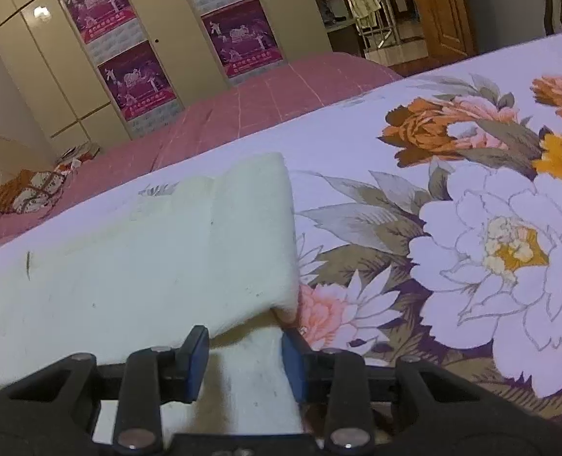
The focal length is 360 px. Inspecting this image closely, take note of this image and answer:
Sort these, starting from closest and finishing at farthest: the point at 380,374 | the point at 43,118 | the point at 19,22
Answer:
the point at 380,374 < the point at 19,22 < the point at 43,118

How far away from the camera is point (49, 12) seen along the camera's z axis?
5.627 ft

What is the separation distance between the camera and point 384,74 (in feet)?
3.984

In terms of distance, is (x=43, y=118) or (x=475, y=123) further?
(x=43, y=118)

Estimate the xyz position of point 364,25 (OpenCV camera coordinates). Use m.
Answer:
(1.024, -2.391, 3.701)

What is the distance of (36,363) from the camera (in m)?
0.178

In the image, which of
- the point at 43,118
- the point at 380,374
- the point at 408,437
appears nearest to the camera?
the point at 408,437

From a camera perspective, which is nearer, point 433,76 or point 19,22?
point 433,76

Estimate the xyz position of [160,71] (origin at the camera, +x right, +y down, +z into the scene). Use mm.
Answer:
(-773, -1050, 2141)

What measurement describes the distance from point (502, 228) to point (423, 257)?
50 mm

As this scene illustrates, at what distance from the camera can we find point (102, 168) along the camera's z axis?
1668 millimetres

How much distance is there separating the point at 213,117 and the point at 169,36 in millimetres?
1086

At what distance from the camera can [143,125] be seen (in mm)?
2305

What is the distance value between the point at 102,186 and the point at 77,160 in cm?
89.0

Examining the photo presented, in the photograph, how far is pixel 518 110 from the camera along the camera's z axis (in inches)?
9.82

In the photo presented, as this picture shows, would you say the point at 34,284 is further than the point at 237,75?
No

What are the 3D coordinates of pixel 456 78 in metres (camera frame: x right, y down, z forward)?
(0.191, -0.162, 0.334)

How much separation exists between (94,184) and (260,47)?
4.639 ft

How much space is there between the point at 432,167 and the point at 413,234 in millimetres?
67

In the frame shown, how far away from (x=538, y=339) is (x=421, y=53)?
13.057ft

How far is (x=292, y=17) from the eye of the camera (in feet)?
6.970

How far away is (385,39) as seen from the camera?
12.675ft

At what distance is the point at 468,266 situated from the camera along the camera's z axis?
160mm
